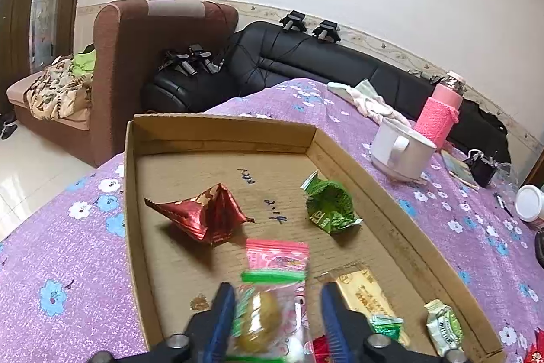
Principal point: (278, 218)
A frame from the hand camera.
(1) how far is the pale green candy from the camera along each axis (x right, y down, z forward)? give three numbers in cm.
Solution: (12.2, 7.7, 15.6)
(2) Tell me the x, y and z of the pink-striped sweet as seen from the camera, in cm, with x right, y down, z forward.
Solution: (0.0, 2.4, 16.2)
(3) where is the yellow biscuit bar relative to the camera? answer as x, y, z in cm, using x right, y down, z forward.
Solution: (5.6, 5.0, 16.5)
